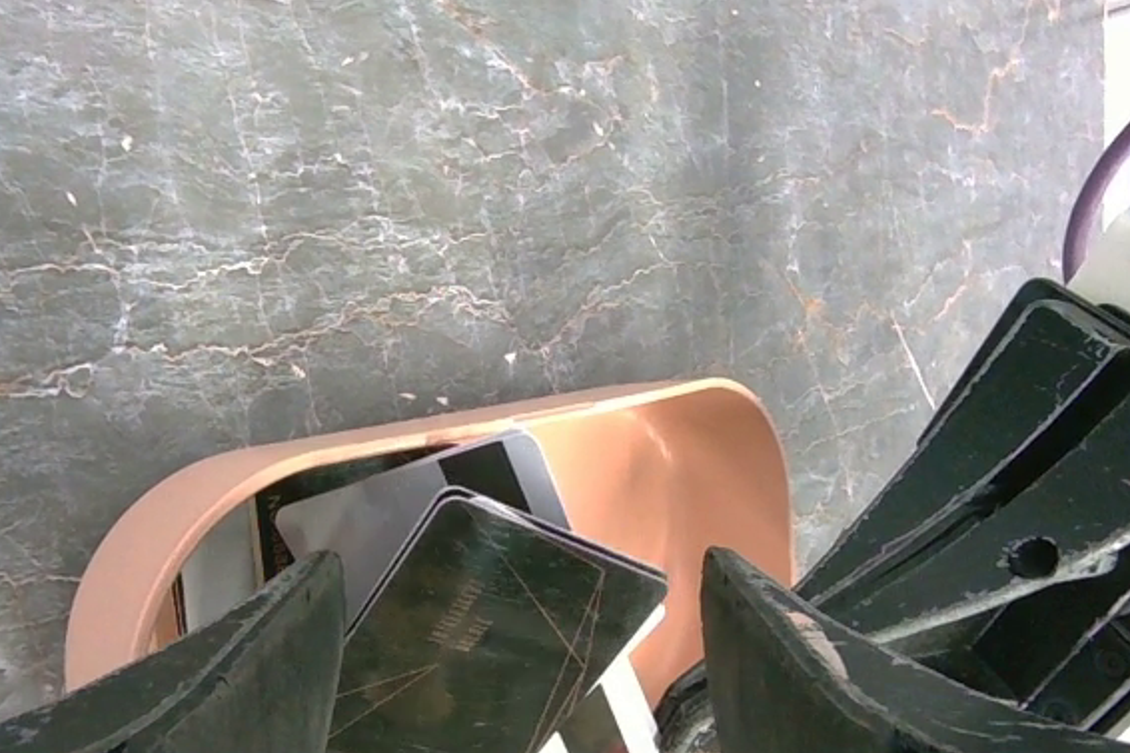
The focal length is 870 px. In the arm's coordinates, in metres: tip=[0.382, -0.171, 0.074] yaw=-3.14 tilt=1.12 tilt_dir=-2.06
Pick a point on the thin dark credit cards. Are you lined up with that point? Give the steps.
Thin dark credit cards: pixel (480, 680)
Going straight down, the gripper lands at: (505, 568)
Offset right in the image ~ 0.004 m
Offset up in the image ~ -0.022 m
Image right, in the arm's axes = (cos(yaw), sin(yaw)) = (cos(-3.14), sin(-3.14)) = (-1.000, -0.002)
Image up, in the arm's axes = (-sin(yaw), cos(yaw)) = (0.002, -1.000)
Move = offset right * image right + offset up * image up = 0.004 * (-1.000, -0.002) + (-0.022) * (0.002, -1.000) = (-0.004, 0.022) m
New position = tip + move = (0.382, -0.171) + (-0.004, 0.022) = (0.378, -0.149) m
Length of the move = sqrt((-0.004)**2 + 0.022**2) = 0.022 m
Lined up (within 0.02 m)? 0.022 >= 0.02, so no
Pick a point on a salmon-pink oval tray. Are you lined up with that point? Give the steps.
Salmon-pink oval tray: pixel (689, 450)
Going straight down, the gripper lands at: (505, 568)
Offset right in the image ~ 0.116 m
Offset up in the image ~ 0.026 m
Image right, in the arm's axes = (cos(yaw), sin(yaw)) = (cos(-3.14), sin(-3.14)) = (-1.000, -0.002)
Image up, in the arm's axes = (-sin(yaw), cos(yaw)) = (0.002, -1.000)
Move = offset right * image right + offset up * image up = 0.116 * (-1.000, -0.002) + 0.026 * (0.002, -1.000) = (-0.116, -0.026) m
New position = tip + move = (0.382, -0.171) + (-0.116, -0.026) = (0.266, -0.197) m
Length of the move = sqrt((-0.116)**2 + (-0.026)**2) = 0.119 m
Lined up (within 0.02 m)? 0.119 >= 0.02, so no
